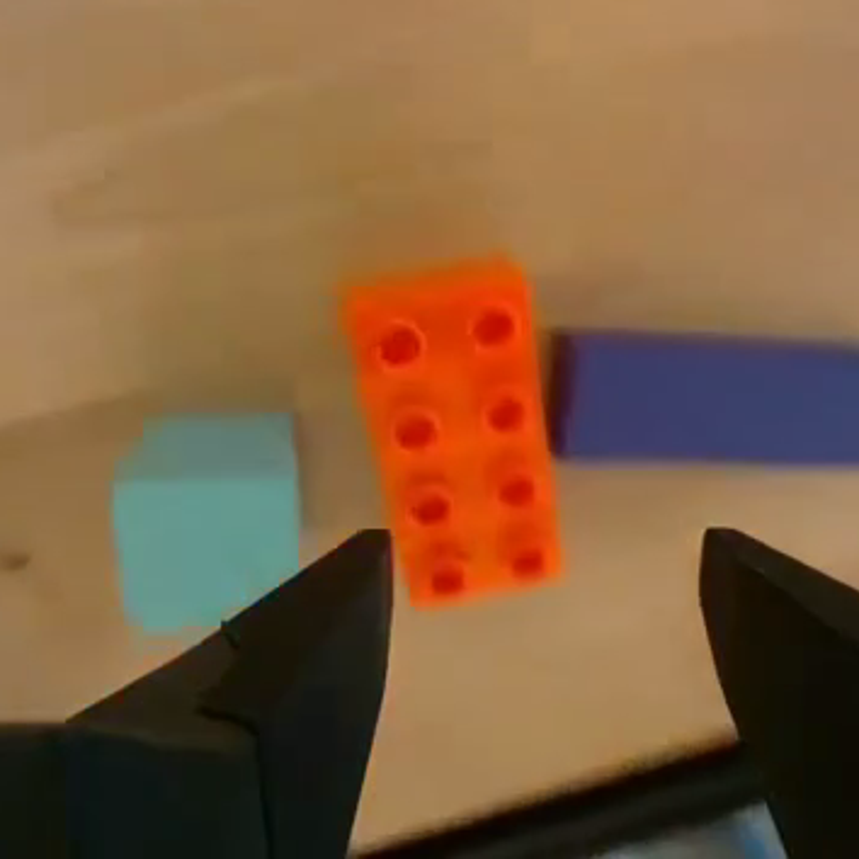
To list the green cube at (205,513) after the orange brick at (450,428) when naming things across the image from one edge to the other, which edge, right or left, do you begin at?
Right
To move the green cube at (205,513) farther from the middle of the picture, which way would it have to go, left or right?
Left
